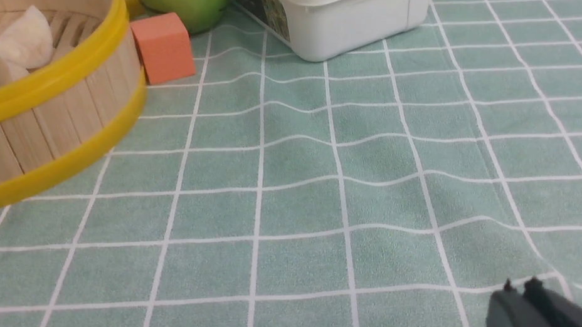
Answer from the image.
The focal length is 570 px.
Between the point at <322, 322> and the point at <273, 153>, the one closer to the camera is the point at <322, 322>.
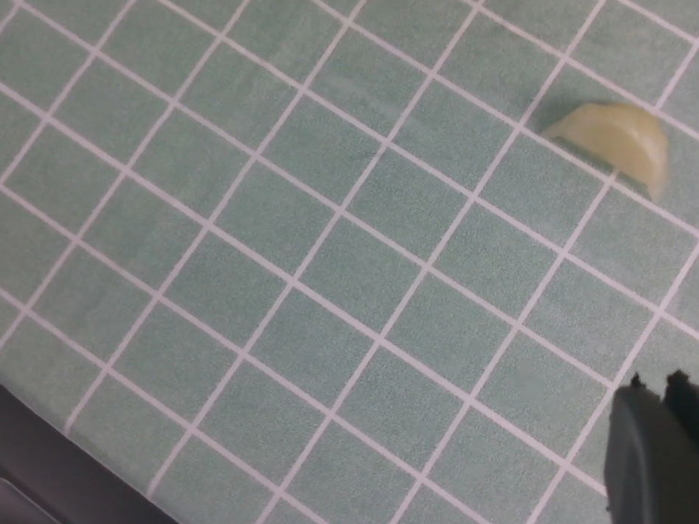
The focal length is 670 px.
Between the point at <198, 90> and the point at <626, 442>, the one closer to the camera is the point at <626, 442>.
